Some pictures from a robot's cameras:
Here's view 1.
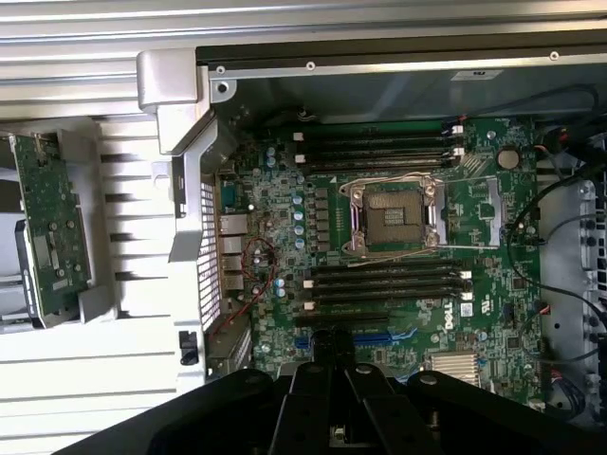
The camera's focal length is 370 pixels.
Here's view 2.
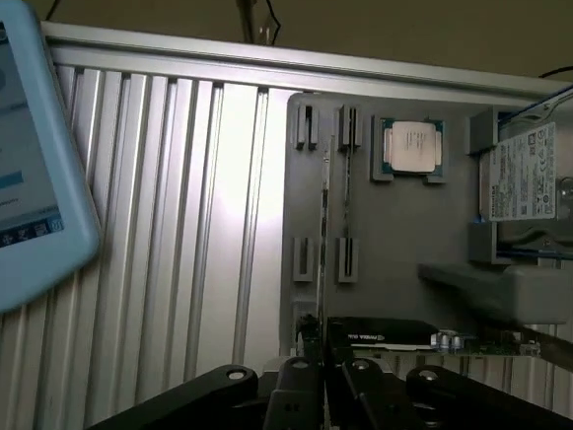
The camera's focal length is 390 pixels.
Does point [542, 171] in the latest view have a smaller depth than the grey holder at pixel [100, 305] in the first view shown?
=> yes
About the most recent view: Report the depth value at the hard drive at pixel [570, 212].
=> ~22.5cm
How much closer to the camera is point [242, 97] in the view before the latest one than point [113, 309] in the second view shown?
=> 7.8cm
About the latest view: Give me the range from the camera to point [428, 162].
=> ~32.0cm
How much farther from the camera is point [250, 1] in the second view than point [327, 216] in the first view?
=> 19.3cm
